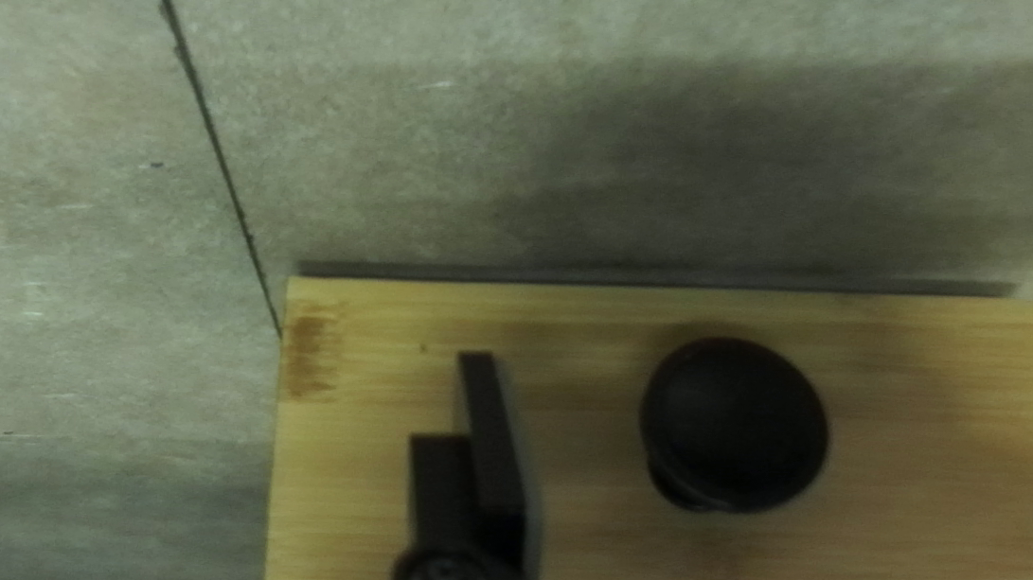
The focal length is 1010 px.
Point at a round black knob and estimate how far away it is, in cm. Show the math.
Location: (734, 421)
Edges: (640, 425), (828, 425)
Size in pixels = 828 - 640 = 188 px
Physical size ~ 3.1 cm
Distance from the camera = focal length * physical size / size in pixels = 1010 * 3.1 / 188 = 16.7 cm
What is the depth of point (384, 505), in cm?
18.3
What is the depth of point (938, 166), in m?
0.17
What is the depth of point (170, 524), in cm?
40.9
